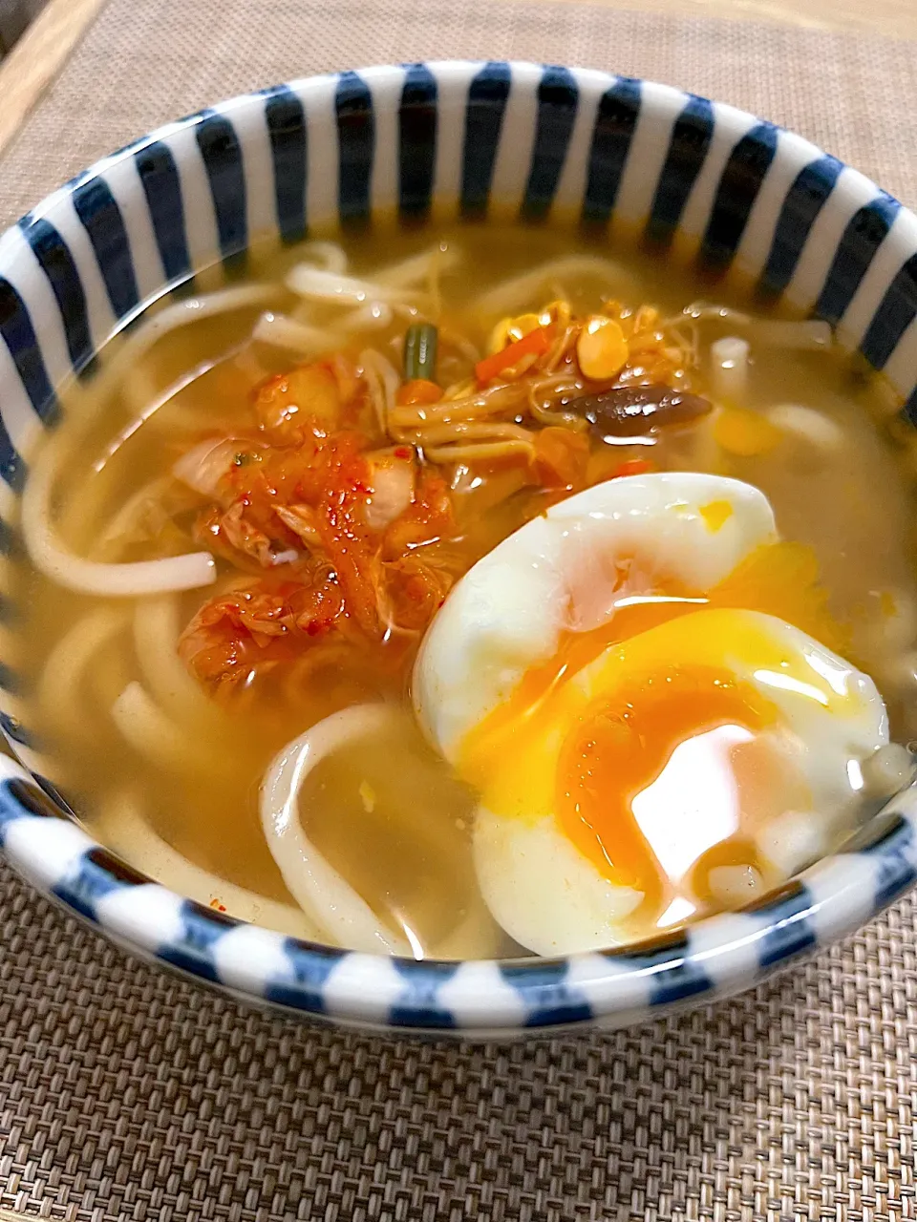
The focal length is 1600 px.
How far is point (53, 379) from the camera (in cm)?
25.5
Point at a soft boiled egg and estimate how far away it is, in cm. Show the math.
Location: (645, 711)
Edges: (579, 950), (703, 476)
Size in the image = sqrt((703 - 579)^2 + (950 - 476)^2) = 490 px
True size ≈ 7.0 cm
Depth = focal length * true size / size in the image = 1600 * 7.0 / 490 = 22.9 cm
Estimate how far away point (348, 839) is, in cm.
22.8
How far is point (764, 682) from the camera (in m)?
0.23
